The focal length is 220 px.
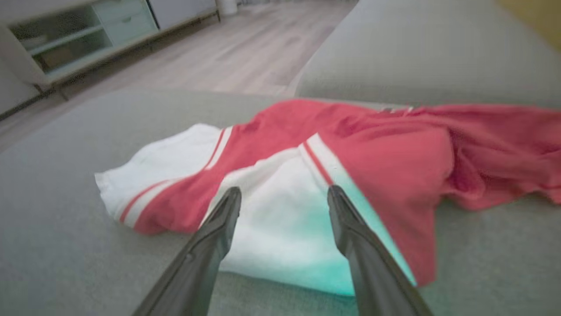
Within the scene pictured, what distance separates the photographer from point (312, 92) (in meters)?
0.485

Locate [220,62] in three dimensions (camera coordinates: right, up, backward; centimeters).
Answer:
(-44.3, 82.9, -156.4)

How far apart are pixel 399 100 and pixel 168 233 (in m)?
0.450

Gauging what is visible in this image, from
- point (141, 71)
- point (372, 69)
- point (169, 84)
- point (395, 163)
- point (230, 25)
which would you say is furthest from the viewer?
point (230, 25)

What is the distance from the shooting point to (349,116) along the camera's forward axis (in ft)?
0.576

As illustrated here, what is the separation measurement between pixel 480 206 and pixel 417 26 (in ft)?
1.860

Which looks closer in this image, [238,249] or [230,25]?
[238,249]

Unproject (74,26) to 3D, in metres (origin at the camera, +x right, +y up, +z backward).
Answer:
(-1.534, 1.111, -1.507)

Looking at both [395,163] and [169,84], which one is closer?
[395,163]

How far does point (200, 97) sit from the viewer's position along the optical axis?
365 mm

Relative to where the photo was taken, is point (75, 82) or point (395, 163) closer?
point (395, 163)

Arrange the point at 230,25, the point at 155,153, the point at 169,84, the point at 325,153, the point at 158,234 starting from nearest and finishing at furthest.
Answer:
the point at 325,153 < the point at 158,234 < the point at 155,153 < the point at 169,84 < the point at 230,25

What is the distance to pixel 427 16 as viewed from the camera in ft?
1.872

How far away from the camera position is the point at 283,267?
0.127 meters

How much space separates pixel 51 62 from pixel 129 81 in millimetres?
566

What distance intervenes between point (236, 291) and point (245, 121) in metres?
0.206

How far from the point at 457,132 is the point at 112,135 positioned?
15.66 inches

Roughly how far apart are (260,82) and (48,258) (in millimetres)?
1237

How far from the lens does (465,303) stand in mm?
121

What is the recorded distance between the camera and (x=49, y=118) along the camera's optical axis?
1289 mm

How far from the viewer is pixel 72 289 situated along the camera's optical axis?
0.159 m

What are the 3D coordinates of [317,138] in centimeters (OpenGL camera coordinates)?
(2.8, 2.9, -16.3)

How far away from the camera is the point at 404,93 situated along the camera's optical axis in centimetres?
41.3
